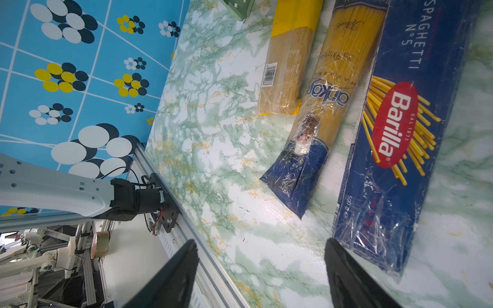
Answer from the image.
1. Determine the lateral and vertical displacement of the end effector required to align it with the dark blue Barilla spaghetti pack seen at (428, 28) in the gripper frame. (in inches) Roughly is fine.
Move 7 inches right and 4 inches up.
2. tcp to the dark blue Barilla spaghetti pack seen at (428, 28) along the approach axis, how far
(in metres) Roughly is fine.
About 0.14 metres.
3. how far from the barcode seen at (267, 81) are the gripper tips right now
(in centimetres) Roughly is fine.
Roughly 25 centimetres.
